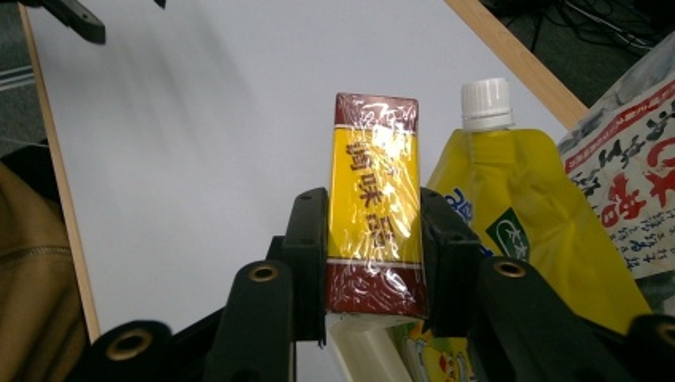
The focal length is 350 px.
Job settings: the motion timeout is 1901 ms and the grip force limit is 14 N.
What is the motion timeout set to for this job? The motion timeout is set to 1901 ms.
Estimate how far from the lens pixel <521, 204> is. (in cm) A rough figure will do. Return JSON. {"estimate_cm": 14}
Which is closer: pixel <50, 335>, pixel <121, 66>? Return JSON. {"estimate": "pixel <50, 335>"}
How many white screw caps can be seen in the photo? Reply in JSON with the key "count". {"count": 1}
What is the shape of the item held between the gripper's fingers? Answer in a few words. A rectangular box
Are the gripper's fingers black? Yes, the gripper's fingers are black.
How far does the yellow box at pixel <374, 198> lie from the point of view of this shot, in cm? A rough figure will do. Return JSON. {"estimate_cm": 10}
